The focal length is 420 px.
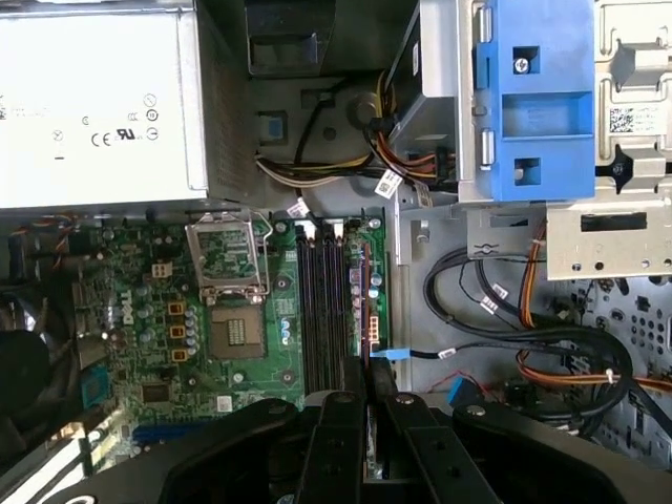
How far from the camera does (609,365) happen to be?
0.273 metres

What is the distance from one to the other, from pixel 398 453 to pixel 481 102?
13.9 centimetres

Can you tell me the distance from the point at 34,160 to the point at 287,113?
18.6 cm

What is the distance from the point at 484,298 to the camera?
33.4 cm

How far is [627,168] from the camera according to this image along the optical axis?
0.171 metres

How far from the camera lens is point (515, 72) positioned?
166mm

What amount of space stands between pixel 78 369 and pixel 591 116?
1.066 feet

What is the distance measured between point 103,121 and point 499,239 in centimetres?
23.7

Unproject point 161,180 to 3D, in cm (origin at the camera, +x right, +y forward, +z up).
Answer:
(-7.4, 17.3, 3.2)

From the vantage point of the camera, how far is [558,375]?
28.5 cm

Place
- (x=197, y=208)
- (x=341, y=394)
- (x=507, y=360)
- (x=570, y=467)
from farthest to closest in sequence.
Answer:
(x=507, y=360) → (x=197, y=208) → (x=341, y=394) → (x=570, y=467)

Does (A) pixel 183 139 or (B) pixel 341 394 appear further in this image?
(A) pixel 183 139

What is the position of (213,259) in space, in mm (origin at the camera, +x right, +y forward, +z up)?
(-95, 319, -2)

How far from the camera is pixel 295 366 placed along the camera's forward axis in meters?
0.328

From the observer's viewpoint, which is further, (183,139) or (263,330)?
(263,330)

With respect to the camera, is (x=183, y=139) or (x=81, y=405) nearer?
(x=183, y=139)

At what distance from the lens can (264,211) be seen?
0.326 metres

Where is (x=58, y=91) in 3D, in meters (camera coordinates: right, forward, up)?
(-0.115, 0.170, 0.068)

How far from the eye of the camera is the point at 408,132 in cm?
24.1

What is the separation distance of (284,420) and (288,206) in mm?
237

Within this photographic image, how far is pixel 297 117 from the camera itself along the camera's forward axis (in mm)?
320

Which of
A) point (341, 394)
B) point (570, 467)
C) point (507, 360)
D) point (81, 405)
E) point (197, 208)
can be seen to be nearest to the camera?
point (570, 467)

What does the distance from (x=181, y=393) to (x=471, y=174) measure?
0.279 meters
